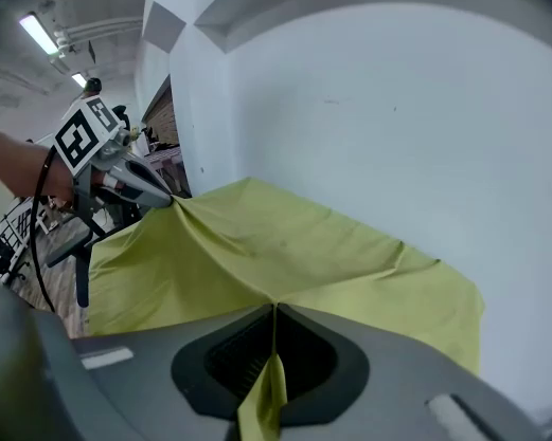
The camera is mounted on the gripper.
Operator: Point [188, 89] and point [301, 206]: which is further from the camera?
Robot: Point [188, 89]
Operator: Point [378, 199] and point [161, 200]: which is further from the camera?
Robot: Point [378, 199]
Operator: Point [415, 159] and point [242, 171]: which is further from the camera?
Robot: Point [242, 171]
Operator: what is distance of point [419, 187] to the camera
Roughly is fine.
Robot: 31 cm
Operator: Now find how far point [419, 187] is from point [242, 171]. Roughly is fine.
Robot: 80 cm
